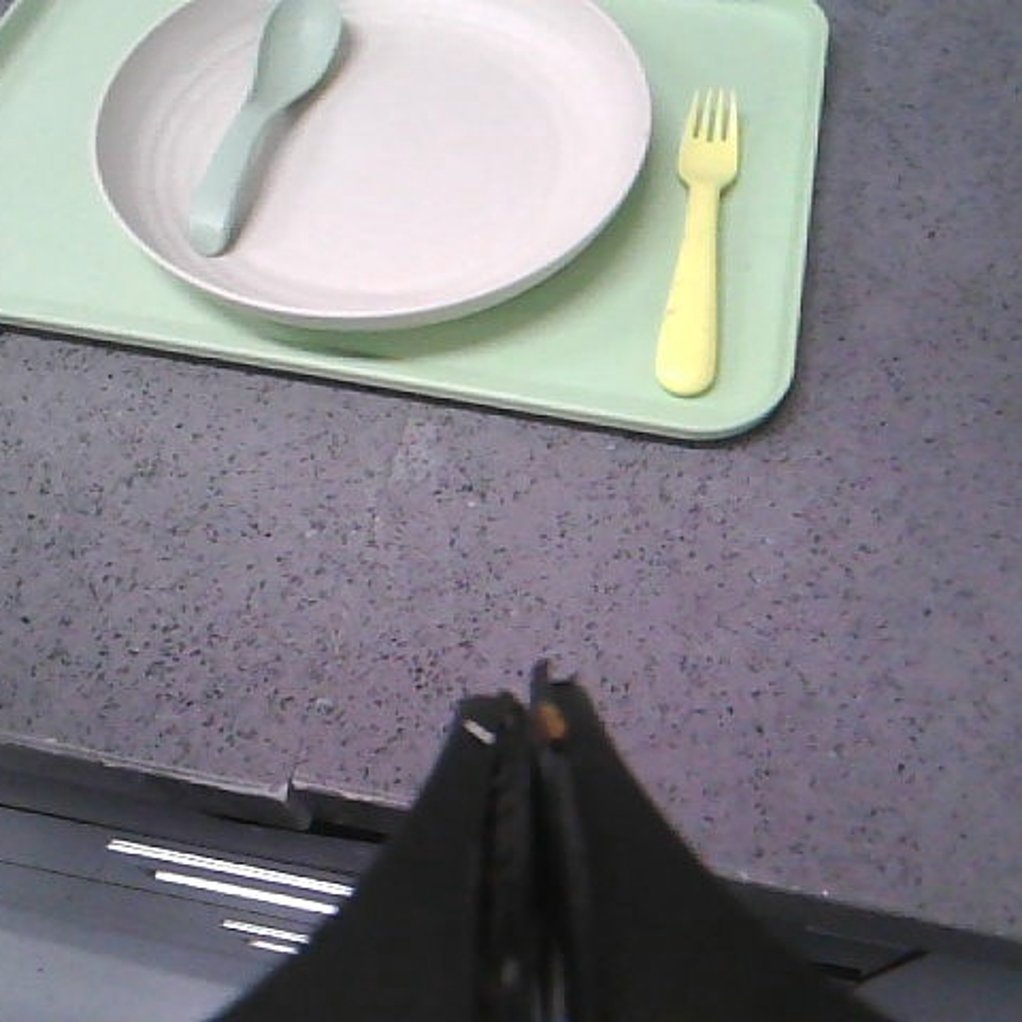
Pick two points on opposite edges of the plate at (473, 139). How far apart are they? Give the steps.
True span ~ 21.3 cm
Edge pixels: (96, 165), (639, 165)
Apparent span = 639 - 96 = 543 px
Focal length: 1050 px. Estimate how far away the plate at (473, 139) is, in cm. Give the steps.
Distance = focal length * true span / apparent span = 1050 * 21.3 / 543 = 41.2 cm
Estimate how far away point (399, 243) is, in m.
0.425
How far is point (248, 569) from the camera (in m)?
0.352
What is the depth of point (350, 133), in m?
0.459
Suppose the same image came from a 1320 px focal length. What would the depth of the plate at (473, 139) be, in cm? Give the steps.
Distance = focal length * true span / apparent span = 1320 * 21.3 / 543 = 51.8 cm
